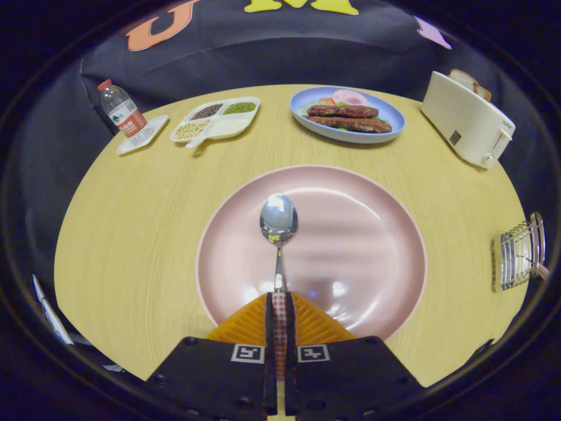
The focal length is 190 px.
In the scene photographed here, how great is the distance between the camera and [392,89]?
1.419ft

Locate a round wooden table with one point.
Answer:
(151, 221)

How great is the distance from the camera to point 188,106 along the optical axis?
0.392m

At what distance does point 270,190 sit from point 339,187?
0.244 feet

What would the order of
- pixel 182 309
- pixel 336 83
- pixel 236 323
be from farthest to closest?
pixel 336 83, pixel 182 309, pixel 236 323

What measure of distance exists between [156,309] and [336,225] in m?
0.218

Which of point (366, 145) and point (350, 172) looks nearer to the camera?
point (350, 172)

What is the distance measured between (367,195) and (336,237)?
2.48 inches

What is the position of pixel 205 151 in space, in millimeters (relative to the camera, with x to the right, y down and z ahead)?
(-117, -106, 263)

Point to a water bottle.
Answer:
(121, 111)

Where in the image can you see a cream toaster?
(467, 126)

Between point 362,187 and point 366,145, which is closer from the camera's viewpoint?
point 362,187

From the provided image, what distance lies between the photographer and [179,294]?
5.92 inches

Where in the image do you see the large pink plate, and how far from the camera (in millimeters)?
(374, 234), 170 millimeters

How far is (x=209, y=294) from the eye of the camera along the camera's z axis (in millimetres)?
132

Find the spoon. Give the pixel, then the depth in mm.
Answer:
(278, 225), 169 mm

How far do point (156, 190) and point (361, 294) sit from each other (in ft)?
0.949

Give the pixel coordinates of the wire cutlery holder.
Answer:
(519, 254)

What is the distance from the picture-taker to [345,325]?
0.413 feet

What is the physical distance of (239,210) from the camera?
0.590 ft

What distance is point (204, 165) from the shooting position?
0.245m

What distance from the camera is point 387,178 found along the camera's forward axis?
0.708 ft

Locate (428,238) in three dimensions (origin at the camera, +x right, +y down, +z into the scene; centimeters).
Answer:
(17.0, 3.6, 16.6)
